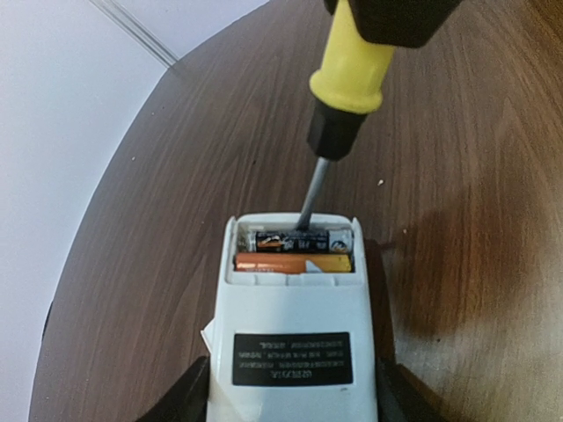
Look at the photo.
Query: Give me the depth of the point at (456, 279). Report lengths in cm. A rough figure will do.
Result: About 10 centimetres
Query: Give me the depth of the point at (67, 264). Report lengths in cm. A rough figure will do.
Result: About 43 centimetres
Query: Give me the depth of the point at (229, 25). Report lengths in cm. A rough figure will do.
Result: About 50 centimetres
Query: Give me the depth of the point at (402, 146). Report lengths in cm. A rough figure will do.
Result: About 14 centimetres
Query: Give me the depth of the point at (80, 285). Report lengths in cm. A rough figure will do.
Result: About 33 centimetres
Query: Give me the depth of the point at (210, 153). Report lengths in cm. A rough figure will do.
Result: About 26 centimetres
Query: Any idea how far the point at (456, 279) is from the point at (229, 25), in cm? A rough figure will do.
Result: About 61 centimetres
